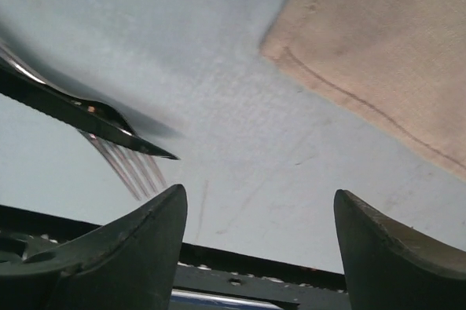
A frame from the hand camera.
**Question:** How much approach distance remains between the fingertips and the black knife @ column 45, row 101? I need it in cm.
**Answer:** 4.1 cm

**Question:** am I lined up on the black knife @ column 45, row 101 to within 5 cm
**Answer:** no

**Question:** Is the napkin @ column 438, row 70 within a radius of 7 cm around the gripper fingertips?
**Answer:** no

